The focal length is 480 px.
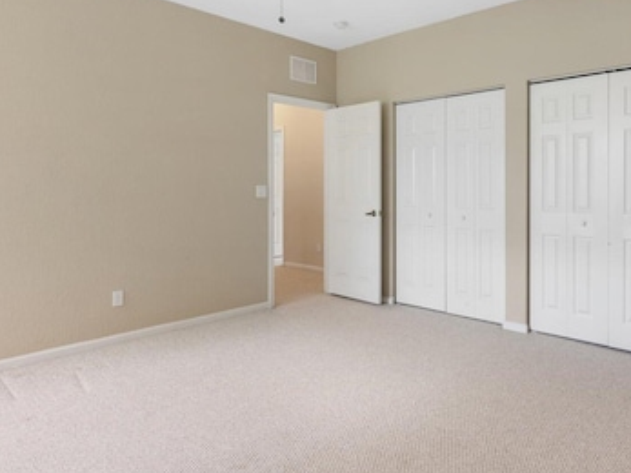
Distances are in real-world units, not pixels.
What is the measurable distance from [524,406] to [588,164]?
192 cm

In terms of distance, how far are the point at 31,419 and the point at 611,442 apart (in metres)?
2.95

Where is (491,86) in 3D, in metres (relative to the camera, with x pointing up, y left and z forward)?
(1.33, -1.57, 3.93)

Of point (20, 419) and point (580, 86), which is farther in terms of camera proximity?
point (580, 86)

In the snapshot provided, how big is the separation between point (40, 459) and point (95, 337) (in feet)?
5.24

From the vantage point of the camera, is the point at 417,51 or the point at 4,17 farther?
the point at 417,51

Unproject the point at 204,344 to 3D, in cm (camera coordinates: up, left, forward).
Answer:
(-81, 82, 393)

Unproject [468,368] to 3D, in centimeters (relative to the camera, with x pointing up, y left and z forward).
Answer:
(-88, -105, 322)

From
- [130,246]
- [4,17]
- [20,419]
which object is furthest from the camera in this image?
[130,246]

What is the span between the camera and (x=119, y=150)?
3.91m

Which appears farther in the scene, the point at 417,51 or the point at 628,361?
the point at 417,51

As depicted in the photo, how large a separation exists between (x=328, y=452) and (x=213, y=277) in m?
2.49

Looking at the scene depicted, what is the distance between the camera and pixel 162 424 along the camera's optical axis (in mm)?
2690

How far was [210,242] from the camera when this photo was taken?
447cm

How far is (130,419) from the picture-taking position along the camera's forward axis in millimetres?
2771

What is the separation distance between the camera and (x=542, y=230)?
3720 mm

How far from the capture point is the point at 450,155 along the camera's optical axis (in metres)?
4.35

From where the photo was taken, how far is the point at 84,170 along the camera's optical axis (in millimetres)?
3773

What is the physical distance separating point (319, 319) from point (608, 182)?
107 inches

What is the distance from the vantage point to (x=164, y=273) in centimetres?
424

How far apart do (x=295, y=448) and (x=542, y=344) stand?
2227 millimetres

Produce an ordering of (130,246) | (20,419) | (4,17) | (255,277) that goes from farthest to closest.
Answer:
(255,277)
(130,246)
(4,17)
(20,419)

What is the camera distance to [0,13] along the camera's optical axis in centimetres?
334
